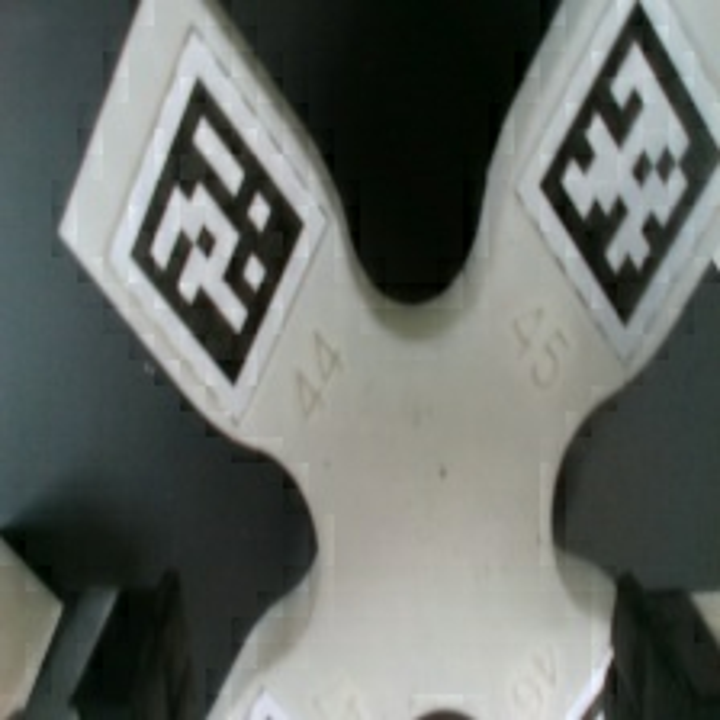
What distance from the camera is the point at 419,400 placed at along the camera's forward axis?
8.4 cm

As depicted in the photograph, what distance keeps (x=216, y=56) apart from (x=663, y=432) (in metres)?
0.115

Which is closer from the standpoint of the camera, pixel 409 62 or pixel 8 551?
pixel 409 62

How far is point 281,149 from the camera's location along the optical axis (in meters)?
0.079

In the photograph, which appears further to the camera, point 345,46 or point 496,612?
point 345,46

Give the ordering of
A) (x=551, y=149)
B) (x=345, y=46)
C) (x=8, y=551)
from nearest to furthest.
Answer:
(x=551, y=149)
(x=345, y=46)
(x=8, y=551)

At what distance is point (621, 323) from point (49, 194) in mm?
122

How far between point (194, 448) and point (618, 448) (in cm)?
10.7

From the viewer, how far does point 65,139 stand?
0.383 ft

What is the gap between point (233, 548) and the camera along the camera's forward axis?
0.134m

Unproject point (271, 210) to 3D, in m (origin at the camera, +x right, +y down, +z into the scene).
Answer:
(-0.015, -0.013, 0.080)

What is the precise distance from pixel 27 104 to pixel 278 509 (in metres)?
0.079

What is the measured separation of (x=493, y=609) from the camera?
89mm

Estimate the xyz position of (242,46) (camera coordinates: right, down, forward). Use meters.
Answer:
(-0.019, -0.027, 0.081)

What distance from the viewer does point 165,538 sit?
0.134m

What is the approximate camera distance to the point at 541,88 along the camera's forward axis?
7.6 centimetres

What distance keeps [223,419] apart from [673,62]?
75mm

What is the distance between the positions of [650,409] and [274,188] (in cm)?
9.9

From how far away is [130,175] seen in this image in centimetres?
7.9

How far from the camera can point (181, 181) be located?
7.9cm

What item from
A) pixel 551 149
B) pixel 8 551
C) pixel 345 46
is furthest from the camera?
pixel 8 551

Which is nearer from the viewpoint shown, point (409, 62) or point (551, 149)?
point (551, 149)

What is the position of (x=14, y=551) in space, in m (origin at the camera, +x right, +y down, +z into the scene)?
(-0.093, 0.029, 0.135)
